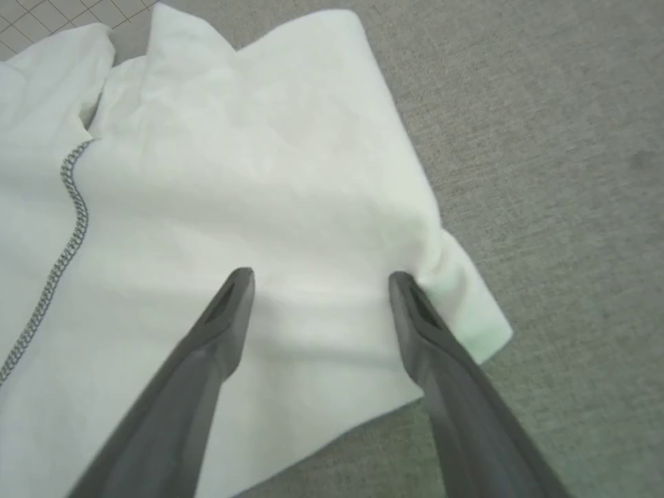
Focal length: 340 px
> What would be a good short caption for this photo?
Gripper fingers over white fabric
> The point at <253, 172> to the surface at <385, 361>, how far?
7.9 cm.
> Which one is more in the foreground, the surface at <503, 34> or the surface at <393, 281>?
The surface at <393, 281>.
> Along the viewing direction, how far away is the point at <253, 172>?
12.4 cm.
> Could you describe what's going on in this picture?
A piece of white cloth with a dark stitched seam lies loosely folded on a grey, textured surface. Two dark gripper fingers reach in from the bottom of the view, over the cloth. A bit of pale surface with a grid of lines shows in the top left corner.
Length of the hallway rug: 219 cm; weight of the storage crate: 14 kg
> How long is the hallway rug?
The hallway rug is 219 cm long.
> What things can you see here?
I can see a white cloth with a dark seam, two gripper fingers, a grey textured surface and a small patch of pale gridded surface.
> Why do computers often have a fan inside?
A fan moves air through the computer to carry heat away from parts such as the processor.
